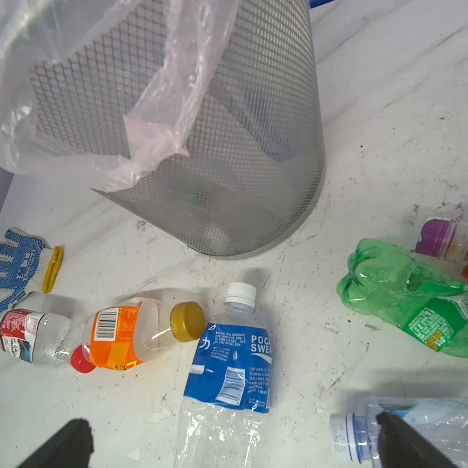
- If the crushed red-label bottle @ [28, 336] is struck on the side facing toward the orange-label bottle @ [126, 334], which way does it get knocked from the camera's view, left or right?
- Left.
- Suppose two copies of the green bottle @ [442, 311] slid sideways at the same speed in opposite directions. Which way, right or left, is the one that exits the photo first going?
- Right.
- If the green bottle @ [442, 311] is the target, which direction of camera turn would correct the aim, right or left?
- Right.
- Which way should the crushed red-label bottle @ [28, 336] slide to reach the farther side edge of the photo, right or left?
- Right.
- Would a student be correct in claiming the camera is closer to the crushed red-label bottle @ [28, 336] than to the green bottle @ [442, 311]?
- No.
